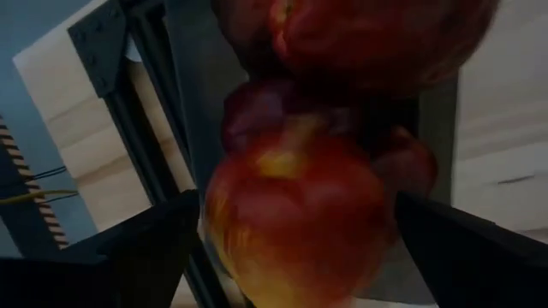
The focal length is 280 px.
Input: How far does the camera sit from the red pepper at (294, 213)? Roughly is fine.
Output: 9cm
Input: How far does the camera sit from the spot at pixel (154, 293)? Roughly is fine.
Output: 8cm
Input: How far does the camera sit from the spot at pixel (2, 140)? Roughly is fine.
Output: 135cm
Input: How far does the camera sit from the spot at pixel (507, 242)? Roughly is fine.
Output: 7cm
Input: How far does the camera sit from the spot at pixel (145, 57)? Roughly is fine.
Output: 22cm
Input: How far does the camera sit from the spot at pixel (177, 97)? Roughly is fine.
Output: 23cm
